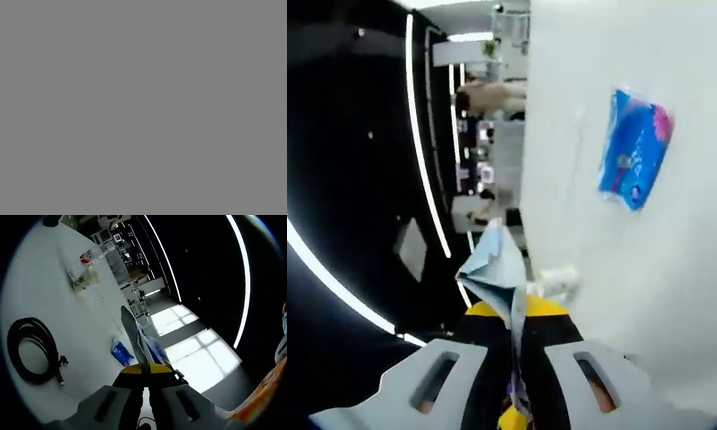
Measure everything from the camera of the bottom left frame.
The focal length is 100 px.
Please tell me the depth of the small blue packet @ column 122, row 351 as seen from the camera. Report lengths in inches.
15.3 in

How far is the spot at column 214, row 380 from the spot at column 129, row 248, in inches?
183.4 in

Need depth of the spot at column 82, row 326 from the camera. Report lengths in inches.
9.1 in

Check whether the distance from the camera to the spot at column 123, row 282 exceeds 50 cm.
Yes

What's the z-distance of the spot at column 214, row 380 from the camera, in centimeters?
150.8 cm

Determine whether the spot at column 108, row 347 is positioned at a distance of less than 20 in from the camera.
Yes

